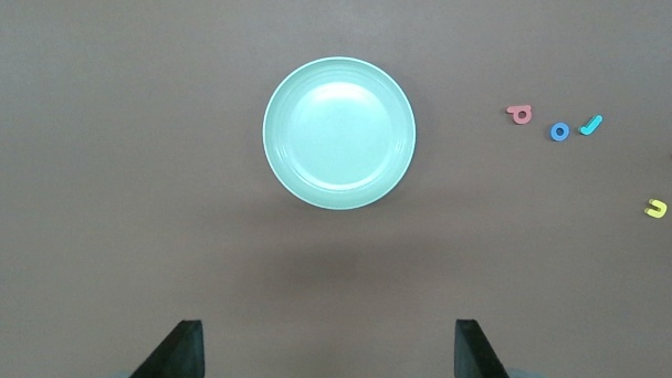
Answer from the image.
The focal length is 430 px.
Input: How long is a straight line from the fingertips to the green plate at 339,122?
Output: 43 centimetres
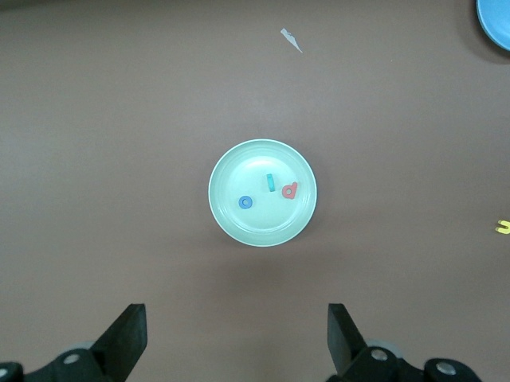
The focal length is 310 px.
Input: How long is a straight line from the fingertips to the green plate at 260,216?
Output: 42 centimetres
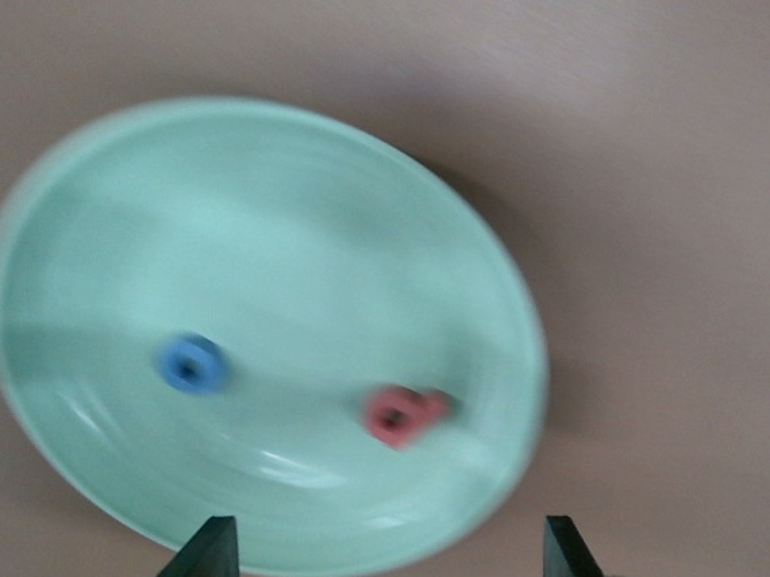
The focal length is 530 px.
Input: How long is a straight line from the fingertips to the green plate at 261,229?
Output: 11 centimetres
